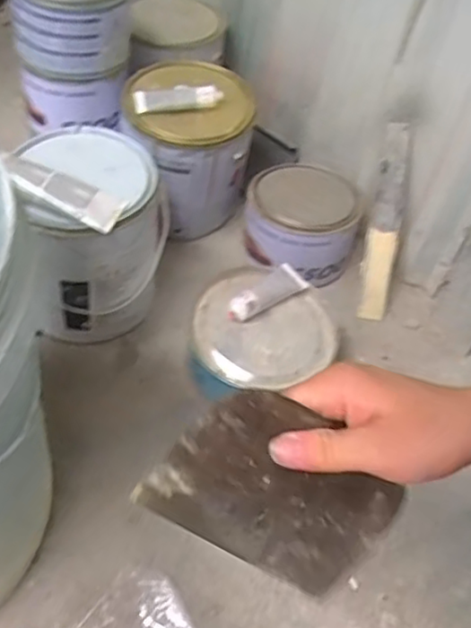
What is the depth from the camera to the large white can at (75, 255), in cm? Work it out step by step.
Edges: (79, 126), (111, 339)
Real size parallel to the image plane ≈ 23.7 cm
Size in pixels = √((111 − 79)² + (339 − 126)²) = 215 px
Focal length ≈ 650 px
Depth = focal length × real size / size in pixels = 650 × 23.7 / 215 = 71.7 cm
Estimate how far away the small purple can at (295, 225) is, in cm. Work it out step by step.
Edges: (315, 166), (315, 287)
Real size parallel to the image plane ≈ 14.7 cm
Size in pixels = 287 − 166 = 121 px
Depth = focal length × real size / size in pixels = 650 × 14.7 / 121 = 79.0 cm
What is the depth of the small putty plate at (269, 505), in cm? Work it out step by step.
Edges: (184, 432), (379, 537)
Real size parallel to the image plane ≈ 13.6 cm
Size in pixels = √((379 − 184)² + (537 − 432)²) = 221 px
Depth = focal length × real size / size in pixels = 650 × 13.6 / 221 = 40.0 cm
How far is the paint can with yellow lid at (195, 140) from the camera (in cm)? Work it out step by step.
Edges: (186, 61), (186, 240)
Real size parallel to the image plane ≈ 22.2 cm
Size in pixels = 240 − 61 = 179 px
Depth = focal length × real size / size in pixels = 650 × 22.2 / 179 = 80.6 cm
